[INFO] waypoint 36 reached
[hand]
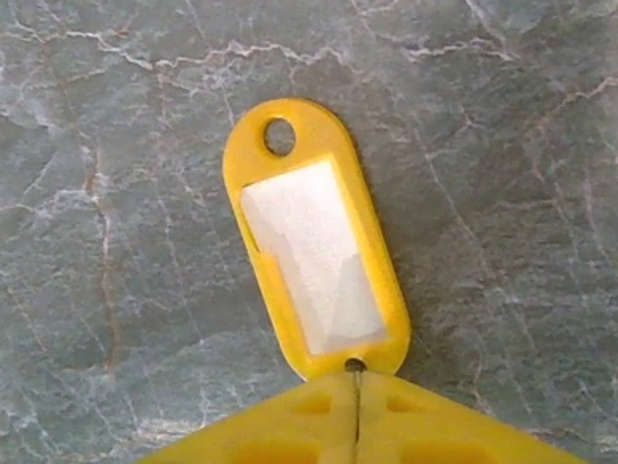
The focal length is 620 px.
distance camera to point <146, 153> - 0.108 m
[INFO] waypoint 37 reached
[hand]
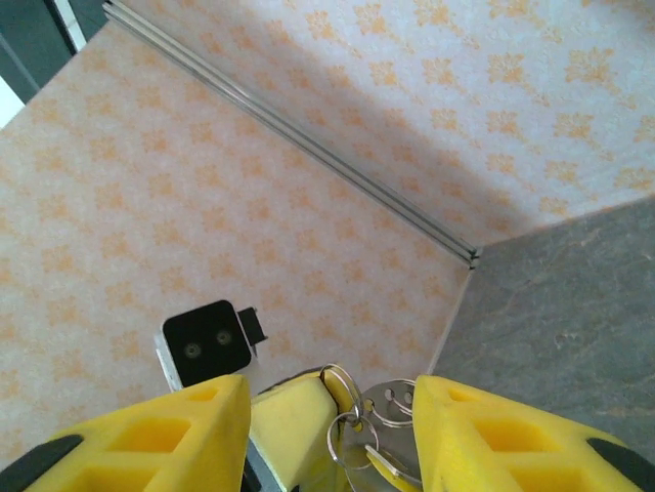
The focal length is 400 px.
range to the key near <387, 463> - 0.131 m
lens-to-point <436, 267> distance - 0.948 m
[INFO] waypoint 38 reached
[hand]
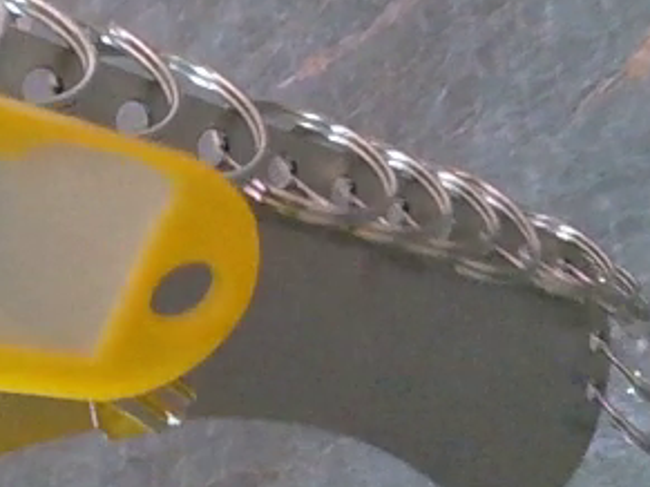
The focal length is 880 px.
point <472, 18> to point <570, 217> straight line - 0.095 m
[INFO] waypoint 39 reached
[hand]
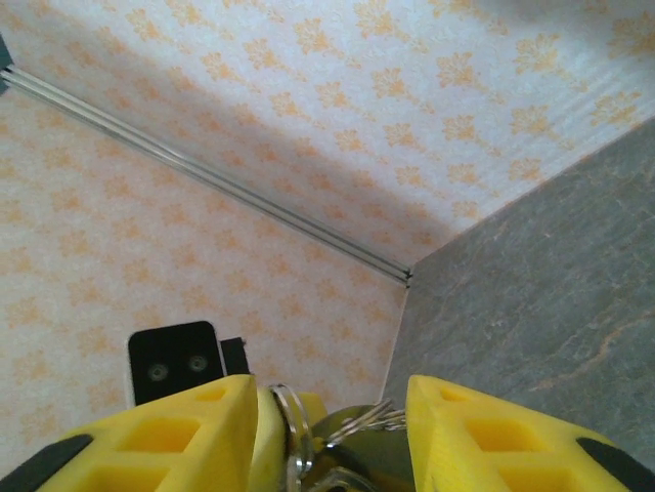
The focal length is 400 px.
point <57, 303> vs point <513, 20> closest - point <513, 20>
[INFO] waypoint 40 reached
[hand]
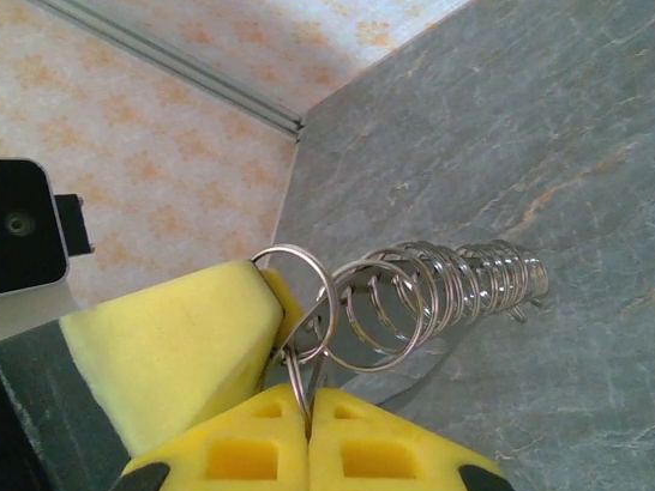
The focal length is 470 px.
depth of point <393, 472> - 0.073 m
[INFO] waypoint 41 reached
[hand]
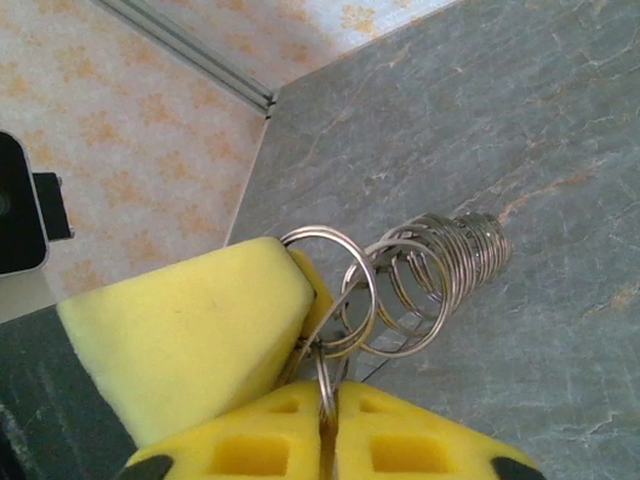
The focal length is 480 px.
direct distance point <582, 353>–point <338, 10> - 0.512 m
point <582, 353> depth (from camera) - 0.306 m
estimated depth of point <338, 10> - 0.617 m
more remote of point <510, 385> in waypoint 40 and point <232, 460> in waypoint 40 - point <510, 385> in waypoint 40
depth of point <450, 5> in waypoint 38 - 0.340 m
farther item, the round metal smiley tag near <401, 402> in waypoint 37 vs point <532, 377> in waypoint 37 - point <532, 377> in waypoint 37
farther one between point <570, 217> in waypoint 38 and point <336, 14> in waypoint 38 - point <336, 14> in waypoint 38
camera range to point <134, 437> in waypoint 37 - 0.070 m
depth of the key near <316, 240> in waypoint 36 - 0.099 m
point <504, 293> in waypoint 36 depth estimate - 0.096 m
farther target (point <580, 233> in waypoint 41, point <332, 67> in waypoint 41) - point <332, 67> in waypoint 41
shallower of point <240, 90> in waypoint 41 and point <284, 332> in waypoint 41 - point <284, 332> in waypoint 41
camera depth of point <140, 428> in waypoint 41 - 0.073 m
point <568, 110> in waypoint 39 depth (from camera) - 0.510 m
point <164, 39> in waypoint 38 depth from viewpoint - 0.516 m
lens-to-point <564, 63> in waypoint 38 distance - 0.293 m
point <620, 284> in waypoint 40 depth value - 0.301 m
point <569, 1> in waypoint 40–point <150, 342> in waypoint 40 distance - 0.470 m
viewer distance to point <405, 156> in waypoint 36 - 0.095 m
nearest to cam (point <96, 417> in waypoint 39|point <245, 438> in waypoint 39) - point <245, 438> in waypoint 39
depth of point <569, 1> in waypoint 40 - 0.412 m
